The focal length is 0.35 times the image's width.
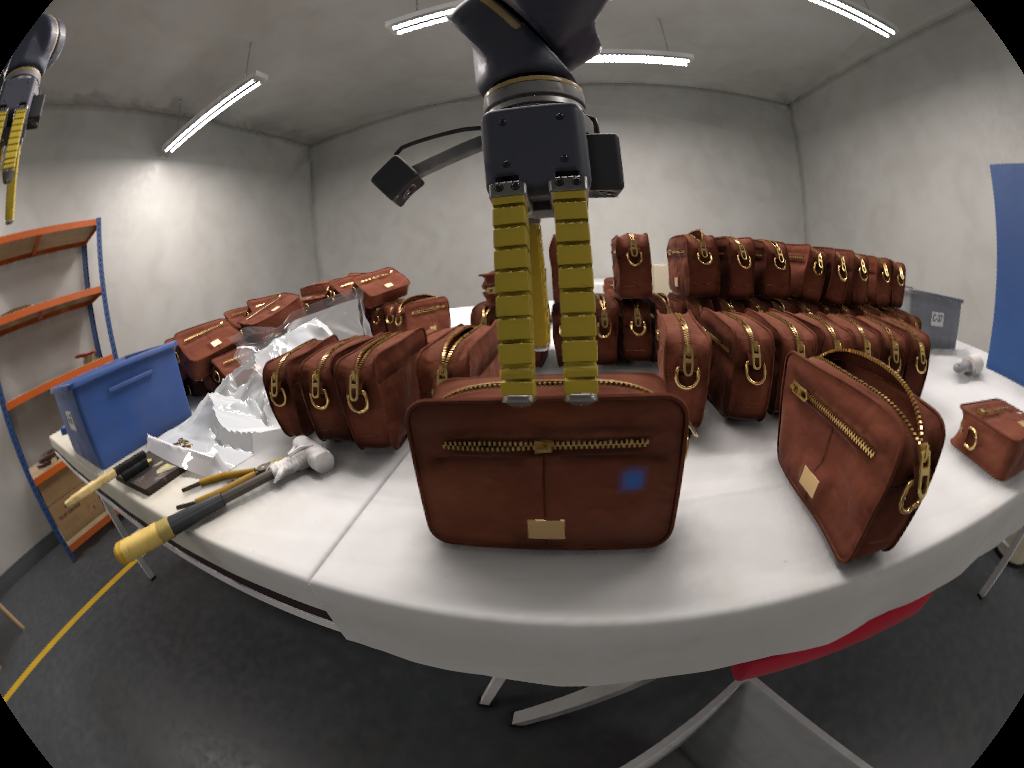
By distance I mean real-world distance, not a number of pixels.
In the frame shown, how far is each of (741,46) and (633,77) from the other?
1.203 meters

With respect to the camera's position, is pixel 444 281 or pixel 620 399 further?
pixel 444 281

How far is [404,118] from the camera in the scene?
3141 millimetres

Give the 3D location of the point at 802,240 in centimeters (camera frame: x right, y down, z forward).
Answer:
(323.7, -159.9, 287.7)

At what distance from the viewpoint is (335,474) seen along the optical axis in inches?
14.76

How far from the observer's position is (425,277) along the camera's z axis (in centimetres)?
374.9

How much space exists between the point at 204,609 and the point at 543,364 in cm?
149.9

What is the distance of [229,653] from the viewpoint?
668mm

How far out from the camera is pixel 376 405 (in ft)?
1.275

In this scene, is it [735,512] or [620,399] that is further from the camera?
[735,512]

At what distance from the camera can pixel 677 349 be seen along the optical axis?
0.364 metres

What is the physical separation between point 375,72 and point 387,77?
0.160m

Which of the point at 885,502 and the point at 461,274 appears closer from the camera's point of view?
the point at 885,502

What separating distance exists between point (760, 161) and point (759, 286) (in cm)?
374.2

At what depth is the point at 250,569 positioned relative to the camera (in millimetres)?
242

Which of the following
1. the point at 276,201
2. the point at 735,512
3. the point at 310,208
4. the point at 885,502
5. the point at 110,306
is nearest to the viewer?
the point at 885,502

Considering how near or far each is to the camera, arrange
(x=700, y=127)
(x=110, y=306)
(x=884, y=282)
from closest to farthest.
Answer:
(x=884, y=282)
(x=110, y=306)
(x=700, y=127)

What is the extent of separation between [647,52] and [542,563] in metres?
2.922

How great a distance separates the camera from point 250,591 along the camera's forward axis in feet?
0.871

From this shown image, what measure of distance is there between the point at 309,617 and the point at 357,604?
0.097 metres

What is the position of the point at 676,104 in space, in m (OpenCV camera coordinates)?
(1.702, -2.893, 2.670)

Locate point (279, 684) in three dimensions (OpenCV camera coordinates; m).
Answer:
(-0.666, 0.860, 0.620)

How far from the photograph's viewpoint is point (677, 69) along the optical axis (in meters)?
2.247
